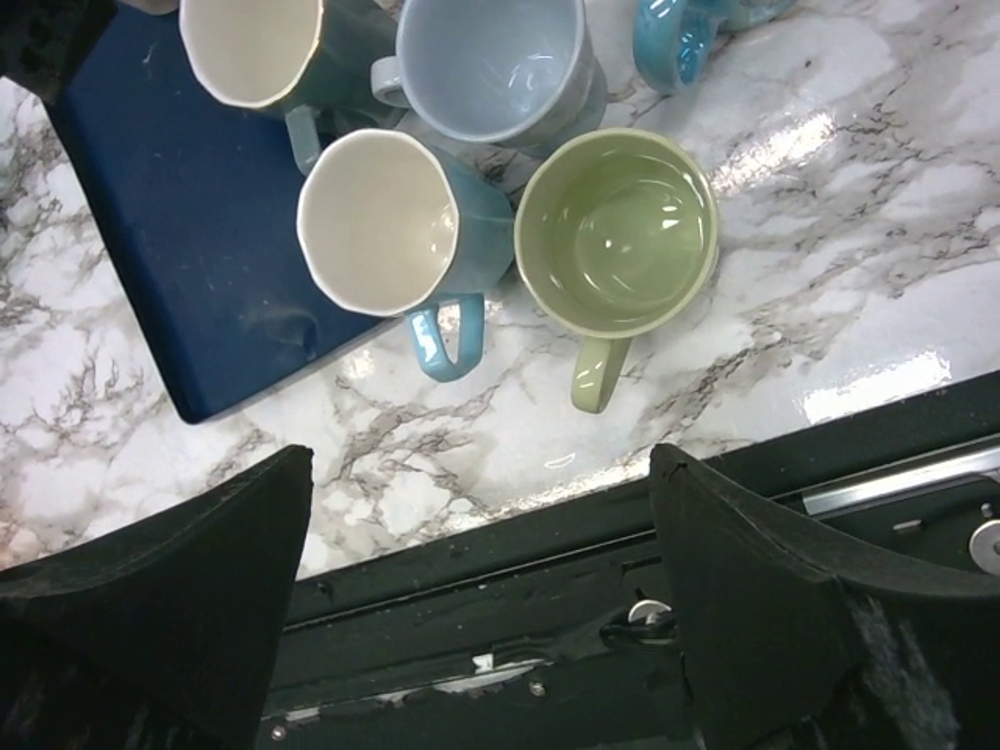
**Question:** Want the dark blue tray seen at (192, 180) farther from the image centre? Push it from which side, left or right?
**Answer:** right

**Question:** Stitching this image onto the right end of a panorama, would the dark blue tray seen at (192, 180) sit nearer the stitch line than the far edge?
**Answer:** yes

